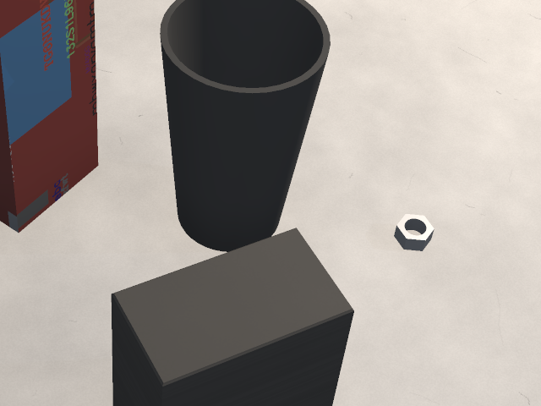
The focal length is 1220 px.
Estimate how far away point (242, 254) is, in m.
0.474
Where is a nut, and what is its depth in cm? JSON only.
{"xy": [415, 225], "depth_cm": 60.0}
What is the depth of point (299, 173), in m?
0.622
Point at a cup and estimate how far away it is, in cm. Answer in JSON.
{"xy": [238, 125], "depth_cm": 50.8}
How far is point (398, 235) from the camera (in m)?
0.594
